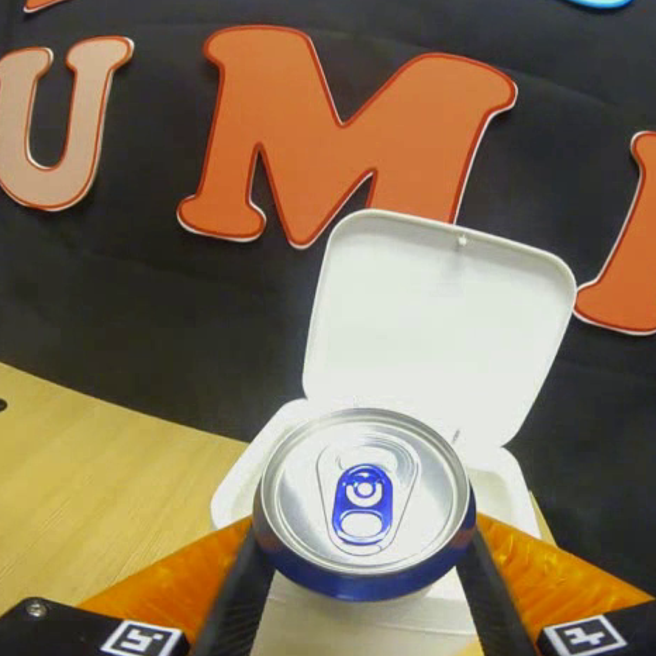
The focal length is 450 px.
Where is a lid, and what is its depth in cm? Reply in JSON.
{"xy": [444, 300], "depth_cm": 32.7}
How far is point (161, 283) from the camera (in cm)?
57.9
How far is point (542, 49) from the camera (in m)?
0.379
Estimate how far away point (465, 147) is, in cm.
44.4
